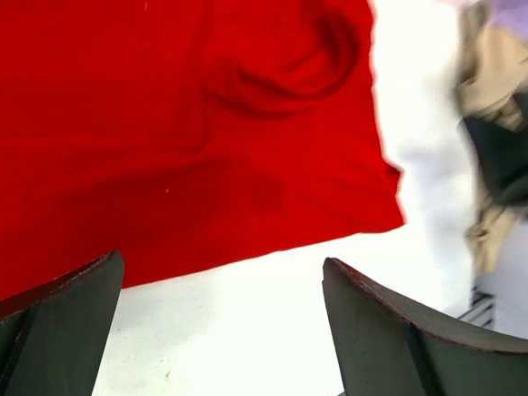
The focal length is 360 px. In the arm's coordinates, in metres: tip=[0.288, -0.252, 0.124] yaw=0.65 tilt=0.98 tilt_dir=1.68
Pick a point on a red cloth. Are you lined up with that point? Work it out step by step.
Red cloth: at (194, 136)
Where the gripper would land if lowered vertically: (128, 235)
Gap right in the image: about 0.048 m
Gap up in the image: about 0.068 m
Image right, in the arm's axes = (cos(yaw), sin(yaw)) = (cos(0.65), sin(0.65)) = (0.796, 0.605)
Image up, in the arm's axes = (-sin(yaw), cos(yaw)) = (-0.605, 0.796)
Move = gap right * image right + gap up * image up = 0.048 * (0.796, 0.605) + 0.068 * (-0.605, 0.796) = (-0.003, 0.083) m
Target = tip + move = (0.288, -0.252) + (-0.003, 0.083) = (0.285, -0.169) m
Distance to move = sqrt((-0.003)^2 + 0.083^2) = 0.083 m
Lined up (within 0.02 m)? 0.083 >= 0.02, so no
